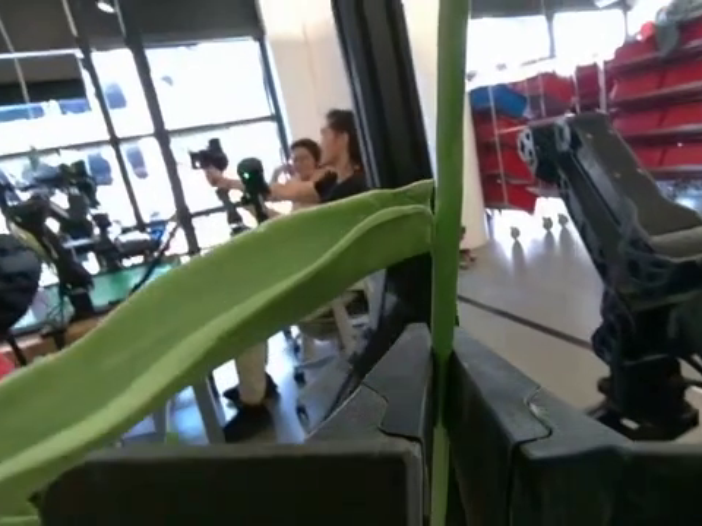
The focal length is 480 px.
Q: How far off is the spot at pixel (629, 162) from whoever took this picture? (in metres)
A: Somewhere near 0.448 metres.
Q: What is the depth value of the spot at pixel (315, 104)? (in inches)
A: The camera is 143.1 inches from the spot at pixel (315, 104).
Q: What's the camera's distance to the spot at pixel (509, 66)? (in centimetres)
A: Around 383.6 centimetres.
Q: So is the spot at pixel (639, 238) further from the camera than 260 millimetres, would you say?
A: Yes.
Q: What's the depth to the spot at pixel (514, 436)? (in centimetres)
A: Estimated at 5.9 centimetres.
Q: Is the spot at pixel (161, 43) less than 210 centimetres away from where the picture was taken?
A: No.
